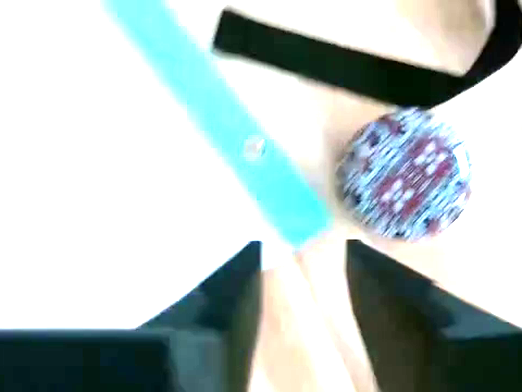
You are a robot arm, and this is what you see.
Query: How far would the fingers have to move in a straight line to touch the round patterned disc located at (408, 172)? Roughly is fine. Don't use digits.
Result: Eight centimetres.
